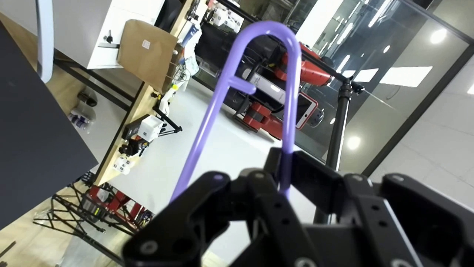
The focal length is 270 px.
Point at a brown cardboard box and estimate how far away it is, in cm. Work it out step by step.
Pixel: (147, 43)
Endpoints: (120, 46), (174, 64)
Size in pixels = √((174 - 120)² + (64 - 46)²) = 57 px
Real size ≈ 28.6 cm
Distance from the camera = focal length × real size / size in pixels = 270 × 28.6 / 57 = 135.5 cm
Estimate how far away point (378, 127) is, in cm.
309.6
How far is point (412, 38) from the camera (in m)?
3.554
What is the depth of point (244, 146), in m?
2.158
